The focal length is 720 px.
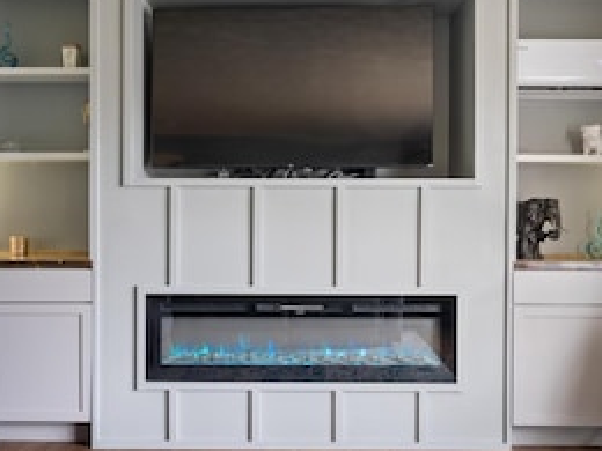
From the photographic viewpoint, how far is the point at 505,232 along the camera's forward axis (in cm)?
350

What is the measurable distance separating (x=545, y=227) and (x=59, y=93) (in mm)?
2806

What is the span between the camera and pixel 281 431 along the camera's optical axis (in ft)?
11.4

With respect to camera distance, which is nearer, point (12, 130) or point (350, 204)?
point (350, 204)

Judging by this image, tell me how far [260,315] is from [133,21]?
5.15 feet

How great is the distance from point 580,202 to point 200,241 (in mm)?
2169

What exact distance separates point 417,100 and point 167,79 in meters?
1.26

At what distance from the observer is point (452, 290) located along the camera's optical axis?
137 inches

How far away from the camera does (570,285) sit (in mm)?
3499

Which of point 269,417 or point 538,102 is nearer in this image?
point 269,417

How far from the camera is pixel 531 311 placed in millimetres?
3507

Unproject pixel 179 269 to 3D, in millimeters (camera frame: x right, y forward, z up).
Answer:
(-588, 3494, -213)

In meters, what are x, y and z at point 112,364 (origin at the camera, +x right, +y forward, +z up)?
(-0.92, 3.51, -0.68)

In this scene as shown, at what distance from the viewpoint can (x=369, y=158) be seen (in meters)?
3.60

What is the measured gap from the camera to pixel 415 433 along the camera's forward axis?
347 centimetres

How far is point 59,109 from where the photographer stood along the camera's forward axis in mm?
4154

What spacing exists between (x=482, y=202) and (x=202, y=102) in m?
1.47

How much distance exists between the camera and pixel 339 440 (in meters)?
3.47

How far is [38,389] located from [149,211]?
103 cm

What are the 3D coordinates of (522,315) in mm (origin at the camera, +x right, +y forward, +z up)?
(1082, 3507, -441)
